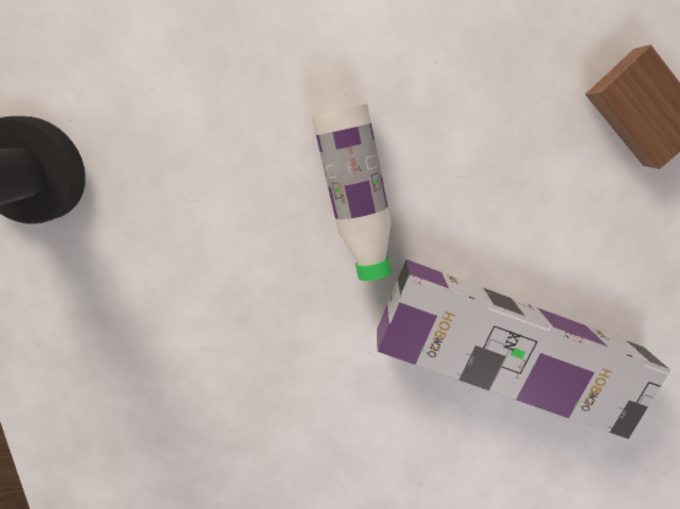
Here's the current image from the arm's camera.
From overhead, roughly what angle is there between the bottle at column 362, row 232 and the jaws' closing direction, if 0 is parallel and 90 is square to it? About 78°.
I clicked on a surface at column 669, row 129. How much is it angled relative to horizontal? About 0°.
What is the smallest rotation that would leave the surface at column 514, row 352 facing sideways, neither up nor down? About 90°.
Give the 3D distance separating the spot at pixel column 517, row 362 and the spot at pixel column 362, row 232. About 177 mm.
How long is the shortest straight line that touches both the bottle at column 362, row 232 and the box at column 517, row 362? About 11 mm.
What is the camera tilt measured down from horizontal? About 75°.
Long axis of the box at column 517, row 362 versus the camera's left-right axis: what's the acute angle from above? About 20°.
